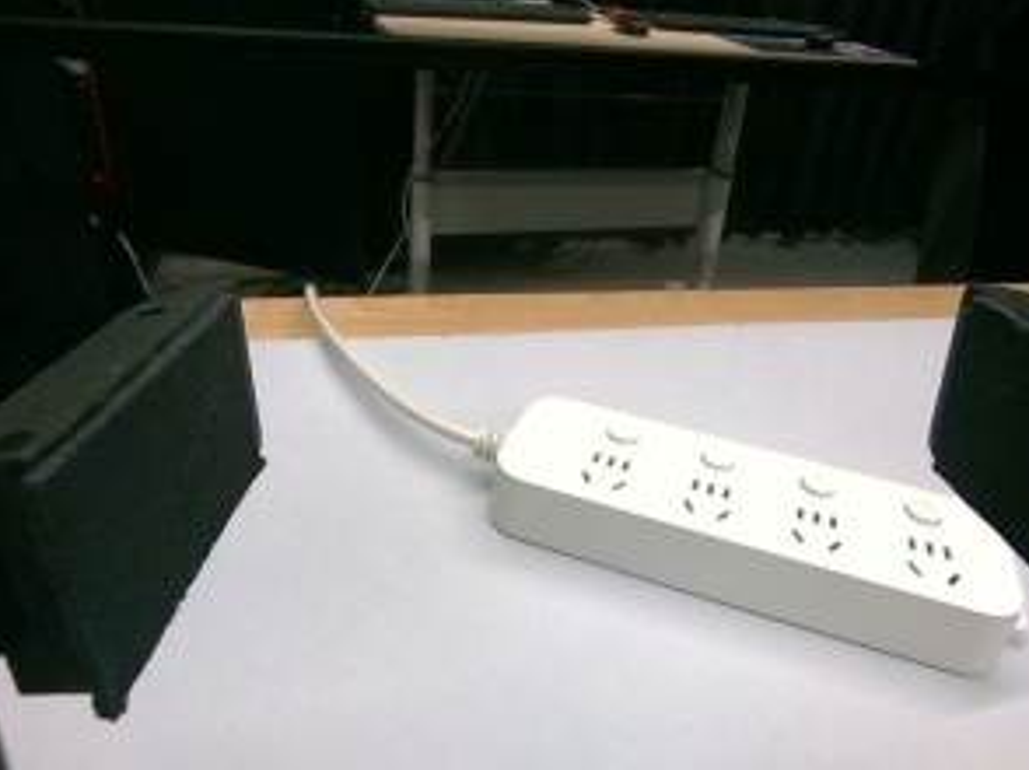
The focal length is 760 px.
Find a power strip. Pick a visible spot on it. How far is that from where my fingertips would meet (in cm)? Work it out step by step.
Where the fingertips would meet: pixel (608, 393), depth ~ 11.2 cm
Power strip: pixel (750, 526), depth ~ 29.1 cm
Forward = object depth - fingertip depth = 29.1 - 11.2 = 17.9 cm
Right of the fingertips ~ 7.2 cm
Down from the fingertips ~ 6.2 cm
Total distance = sqrt(forward**2 + right**2 + down**2) = sqrt(17.9**2 + 7.2**2 + 6.2**2) = 20.3 cm
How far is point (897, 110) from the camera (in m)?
2.58
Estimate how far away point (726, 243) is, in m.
2.72
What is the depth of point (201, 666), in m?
0.25
